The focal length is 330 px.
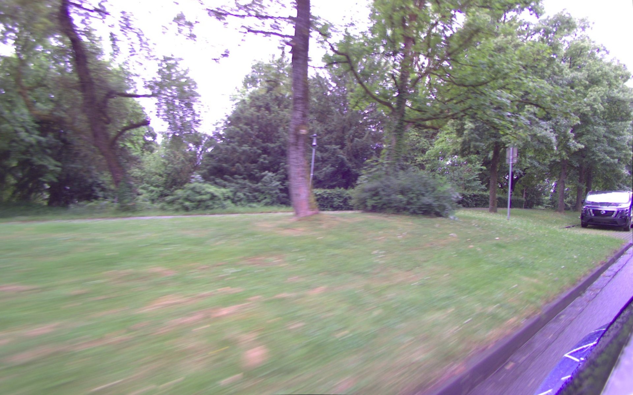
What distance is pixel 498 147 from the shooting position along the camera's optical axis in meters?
18.1

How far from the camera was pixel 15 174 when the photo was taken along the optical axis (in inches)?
1010

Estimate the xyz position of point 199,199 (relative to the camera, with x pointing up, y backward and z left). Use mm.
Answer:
(-279, -16248, 5604)

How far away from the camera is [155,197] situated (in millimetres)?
28165

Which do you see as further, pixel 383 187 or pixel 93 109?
pixel 93 109

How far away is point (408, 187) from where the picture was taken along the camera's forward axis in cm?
952

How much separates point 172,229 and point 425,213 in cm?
701

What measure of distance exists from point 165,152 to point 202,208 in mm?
16165

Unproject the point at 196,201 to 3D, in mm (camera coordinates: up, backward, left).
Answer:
(-382, -16350, 5766)

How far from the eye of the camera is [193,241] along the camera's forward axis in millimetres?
5776

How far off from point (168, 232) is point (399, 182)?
663 cm

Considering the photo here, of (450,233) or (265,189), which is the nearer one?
(450,233)

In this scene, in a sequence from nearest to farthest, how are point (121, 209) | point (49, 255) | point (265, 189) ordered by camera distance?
point (49, 255) → point (121, 209) → point (265, 189)

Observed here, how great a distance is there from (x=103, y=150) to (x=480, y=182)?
86.5ft

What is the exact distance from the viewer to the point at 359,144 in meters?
19.0

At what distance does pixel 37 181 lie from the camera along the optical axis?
21949 millimetres

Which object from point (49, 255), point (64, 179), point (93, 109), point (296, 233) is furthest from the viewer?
point (64, 179)

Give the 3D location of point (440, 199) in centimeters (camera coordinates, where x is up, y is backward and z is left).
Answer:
(-16, -973, -380)

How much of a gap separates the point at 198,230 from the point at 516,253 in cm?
649

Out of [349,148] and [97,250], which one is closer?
[97,250]

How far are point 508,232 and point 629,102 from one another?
1971 centimetres

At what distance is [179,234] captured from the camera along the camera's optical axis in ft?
20.6

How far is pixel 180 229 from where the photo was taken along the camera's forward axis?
6940 millimetres
